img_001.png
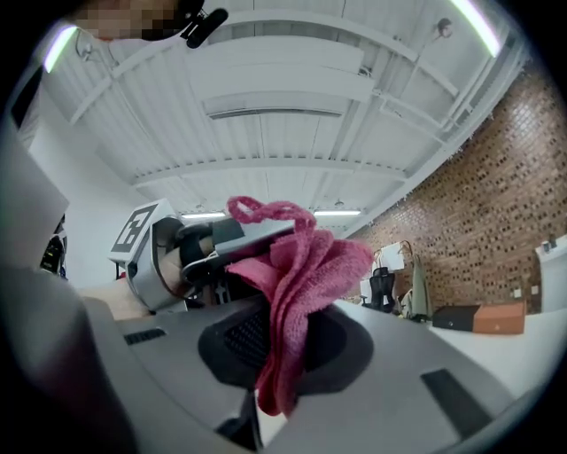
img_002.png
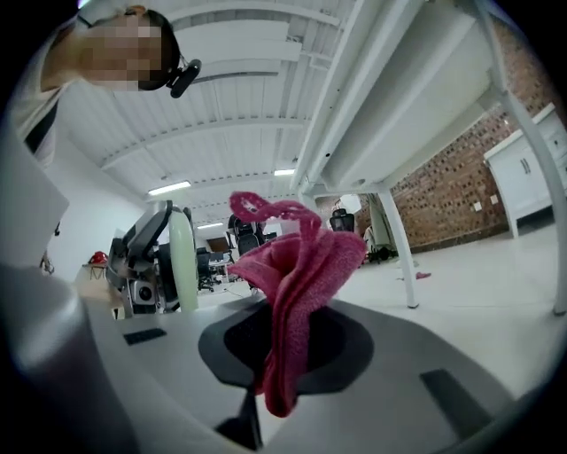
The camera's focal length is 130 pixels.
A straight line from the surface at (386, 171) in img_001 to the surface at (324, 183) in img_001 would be 1.28 metres long.
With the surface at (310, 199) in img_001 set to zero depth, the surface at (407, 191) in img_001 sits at -1.12 metres.
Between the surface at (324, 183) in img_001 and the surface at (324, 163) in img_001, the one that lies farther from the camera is the surface at (324, 183) in img_001.
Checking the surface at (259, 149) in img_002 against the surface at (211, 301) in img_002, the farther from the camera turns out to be the surface at (259, 149) in img_002.
